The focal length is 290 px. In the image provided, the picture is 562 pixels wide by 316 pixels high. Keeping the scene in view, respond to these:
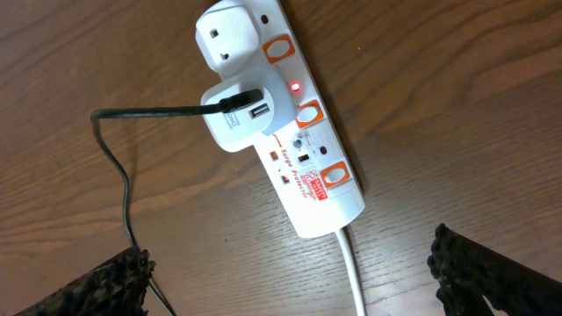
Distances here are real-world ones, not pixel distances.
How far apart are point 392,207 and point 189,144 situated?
0.666 feet

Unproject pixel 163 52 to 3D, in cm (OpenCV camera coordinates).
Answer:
(-10.7, -9.7, 26.4)

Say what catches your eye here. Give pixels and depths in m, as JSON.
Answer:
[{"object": "socket", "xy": [307, 158], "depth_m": 0.233}]

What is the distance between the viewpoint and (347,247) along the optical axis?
0.265 metres

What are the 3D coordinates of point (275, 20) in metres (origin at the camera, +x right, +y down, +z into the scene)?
(-0.002, -0.101, 0.212)

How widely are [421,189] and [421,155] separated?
1.17 inches

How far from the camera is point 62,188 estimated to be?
0.346 metres

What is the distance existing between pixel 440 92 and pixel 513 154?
0.075 meters

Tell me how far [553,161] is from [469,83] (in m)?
0.087

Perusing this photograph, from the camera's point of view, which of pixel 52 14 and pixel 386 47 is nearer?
pixel 386 47

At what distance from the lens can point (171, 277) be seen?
34.6 cm

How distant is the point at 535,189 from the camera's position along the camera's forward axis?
22.3 cm

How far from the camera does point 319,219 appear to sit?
246mm

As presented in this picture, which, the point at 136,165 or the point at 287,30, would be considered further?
the point at 136,165

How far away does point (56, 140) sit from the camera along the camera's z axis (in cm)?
32.6

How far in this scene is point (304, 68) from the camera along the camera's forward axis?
21.9 cm

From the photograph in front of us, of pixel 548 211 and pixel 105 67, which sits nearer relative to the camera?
pixel 548 211

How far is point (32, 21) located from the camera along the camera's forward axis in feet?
0.944
